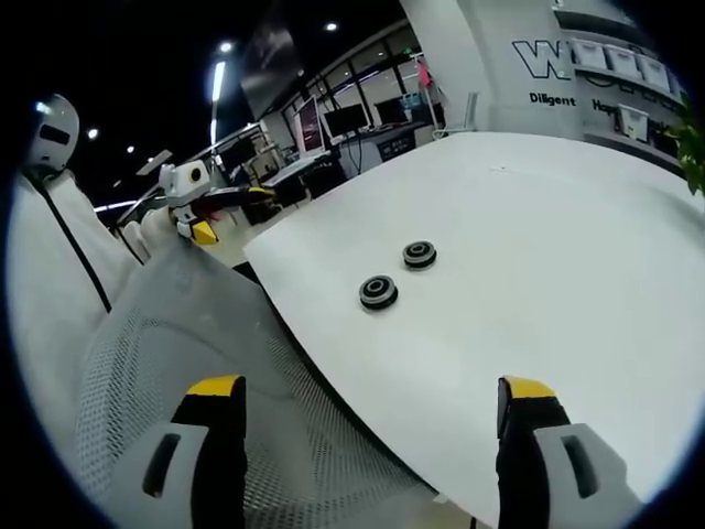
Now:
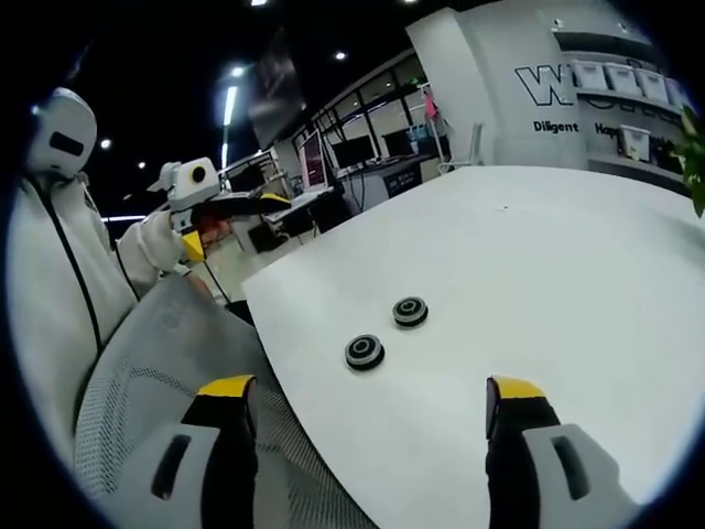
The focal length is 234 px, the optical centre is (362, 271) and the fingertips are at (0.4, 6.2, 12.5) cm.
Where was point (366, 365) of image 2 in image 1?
[379, 304]
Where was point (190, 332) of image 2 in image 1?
[199, 288]
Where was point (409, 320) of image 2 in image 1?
[418, 261]
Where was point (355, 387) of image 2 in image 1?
[370, 327]
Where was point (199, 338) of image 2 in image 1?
[207, 294]
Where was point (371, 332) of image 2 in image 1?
[385, 273]
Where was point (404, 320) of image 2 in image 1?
[414, 261]
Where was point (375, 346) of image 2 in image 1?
[388, 286]
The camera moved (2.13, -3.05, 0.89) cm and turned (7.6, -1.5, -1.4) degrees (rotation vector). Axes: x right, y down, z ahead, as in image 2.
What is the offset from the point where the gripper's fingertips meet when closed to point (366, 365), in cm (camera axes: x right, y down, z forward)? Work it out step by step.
Match in image 1: (379, 304)
Lens distortion: too large to triangulate
Estimated depth ~ 23.6 cm
Right of the camera ~ 0.4 cm
Down from the camera ~ 10.1 cm
Offset = (right, down, depth) - fingertips = (0.4, 10.1, 23.6) - (0.4, 6.2, 12.5) = (0.0, 3.9, 11.1) cm
Would the fingertips close on that exact spot? no
